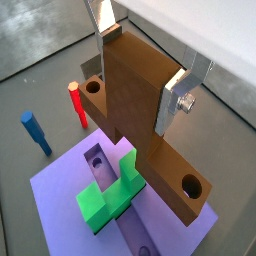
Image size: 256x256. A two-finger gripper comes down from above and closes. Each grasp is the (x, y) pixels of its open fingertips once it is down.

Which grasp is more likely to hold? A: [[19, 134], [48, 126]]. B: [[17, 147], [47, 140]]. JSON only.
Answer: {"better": "A", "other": "slips"}

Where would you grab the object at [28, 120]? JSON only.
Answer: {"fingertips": [[24, 138], [44, 121]]}

